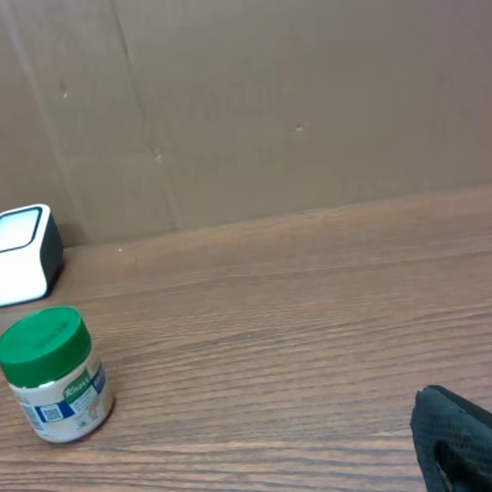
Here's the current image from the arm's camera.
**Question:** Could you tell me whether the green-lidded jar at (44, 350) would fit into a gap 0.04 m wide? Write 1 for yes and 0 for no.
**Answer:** 0

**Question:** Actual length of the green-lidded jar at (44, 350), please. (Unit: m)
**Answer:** I make the green-lidded jar at (44, 350) about 0.101 m.

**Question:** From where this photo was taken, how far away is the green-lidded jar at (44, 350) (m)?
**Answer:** It's about 0.305 m away.

